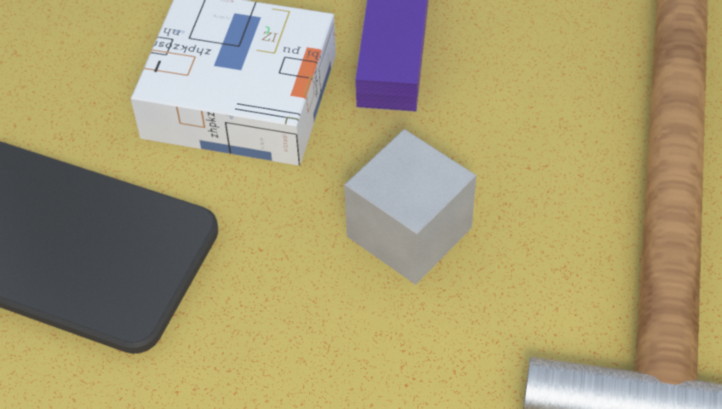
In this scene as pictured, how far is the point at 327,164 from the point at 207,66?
72mm

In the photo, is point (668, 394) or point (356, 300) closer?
point (668, 394)

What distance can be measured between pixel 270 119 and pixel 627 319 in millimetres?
180

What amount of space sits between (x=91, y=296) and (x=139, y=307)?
0.02 m

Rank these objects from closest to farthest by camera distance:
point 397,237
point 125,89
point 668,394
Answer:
point 668,394
point 397,237
point 125,89

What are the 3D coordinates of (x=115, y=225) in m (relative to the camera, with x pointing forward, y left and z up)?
(0.587, 0.109, -0.009)

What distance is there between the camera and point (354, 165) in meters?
0.61

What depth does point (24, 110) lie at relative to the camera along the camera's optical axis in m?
0.64

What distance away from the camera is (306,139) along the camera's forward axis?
0.62 metres

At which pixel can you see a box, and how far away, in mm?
(236, 78), 608 mm

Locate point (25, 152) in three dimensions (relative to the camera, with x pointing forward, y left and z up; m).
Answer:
(0.613, 0.156, 0.024)

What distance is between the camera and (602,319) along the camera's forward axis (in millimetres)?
564

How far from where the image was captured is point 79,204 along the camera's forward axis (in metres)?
0.59

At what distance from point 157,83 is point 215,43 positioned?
1.39 inches

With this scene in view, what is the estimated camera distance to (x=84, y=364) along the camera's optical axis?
556 mm

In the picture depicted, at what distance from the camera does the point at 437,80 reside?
2.117ft

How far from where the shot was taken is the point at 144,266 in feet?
1.88

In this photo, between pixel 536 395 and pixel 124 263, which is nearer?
pixel 536 395
